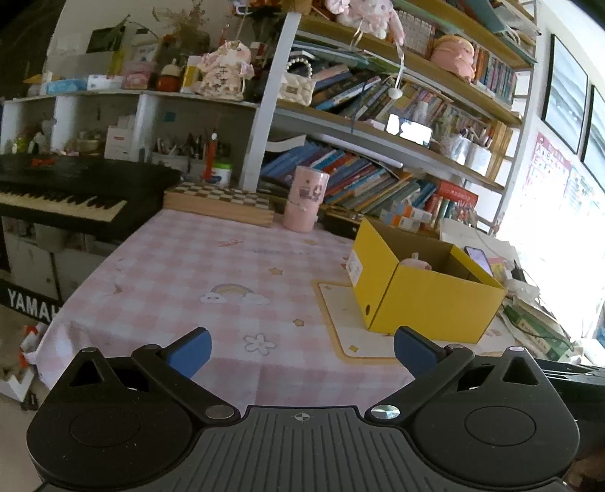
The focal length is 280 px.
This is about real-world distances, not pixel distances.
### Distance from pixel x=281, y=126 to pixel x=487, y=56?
917 millimetres.

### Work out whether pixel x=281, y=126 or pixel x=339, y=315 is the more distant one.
Pixel x=281, y=126.

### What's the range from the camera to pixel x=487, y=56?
727 millimetres.

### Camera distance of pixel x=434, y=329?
428 millimetres.

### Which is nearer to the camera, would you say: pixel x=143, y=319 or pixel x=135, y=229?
Pixel x=143, y=319.

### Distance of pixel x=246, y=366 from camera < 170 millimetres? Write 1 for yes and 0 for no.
0

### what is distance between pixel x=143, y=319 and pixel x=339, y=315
291 millimetres.

